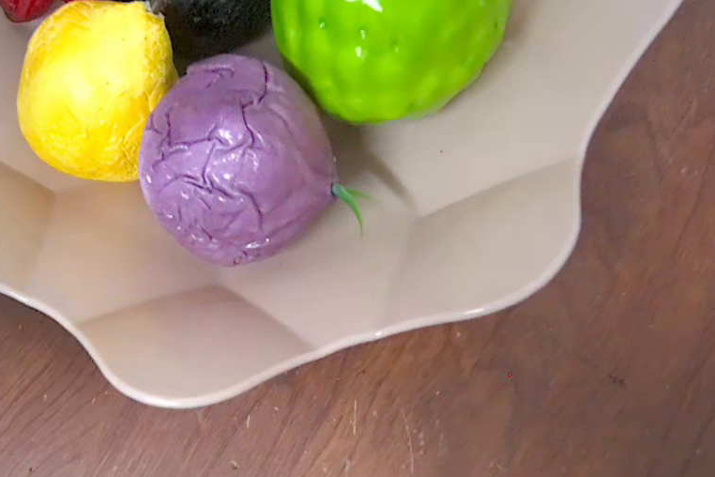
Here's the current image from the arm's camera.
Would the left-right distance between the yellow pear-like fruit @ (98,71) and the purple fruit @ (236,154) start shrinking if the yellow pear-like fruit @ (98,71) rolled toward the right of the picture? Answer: Yes
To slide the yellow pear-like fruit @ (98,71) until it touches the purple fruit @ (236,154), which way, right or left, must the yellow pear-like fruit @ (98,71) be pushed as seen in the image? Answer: Right
